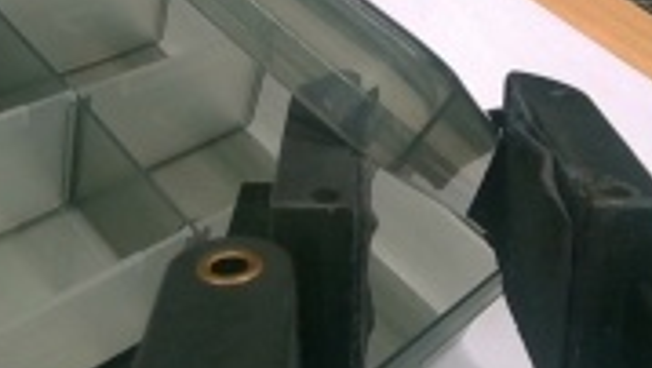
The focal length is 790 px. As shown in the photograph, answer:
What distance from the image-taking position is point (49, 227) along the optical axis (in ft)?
0.701

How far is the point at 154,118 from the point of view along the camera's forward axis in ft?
0.721

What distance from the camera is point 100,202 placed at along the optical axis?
0.206m

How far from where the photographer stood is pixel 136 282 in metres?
0.167

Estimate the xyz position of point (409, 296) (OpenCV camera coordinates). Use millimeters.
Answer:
(19, 25, 183)

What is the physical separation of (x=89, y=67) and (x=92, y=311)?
0.406 feet

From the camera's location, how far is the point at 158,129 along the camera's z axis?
0.739 ft

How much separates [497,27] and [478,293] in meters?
0.189

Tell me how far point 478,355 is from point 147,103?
113mm

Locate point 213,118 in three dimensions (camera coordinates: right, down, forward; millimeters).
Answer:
(-34, -20, 242)

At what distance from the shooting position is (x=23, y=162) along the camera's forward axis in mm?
194

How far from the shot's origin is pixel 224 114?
244 mm

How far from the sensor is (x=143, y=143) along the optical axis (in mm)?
225

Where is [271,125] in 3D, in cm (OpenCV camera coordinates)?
(-1.7, -1.9, 25.3)

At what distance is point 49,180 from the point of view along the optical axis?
0.206 m
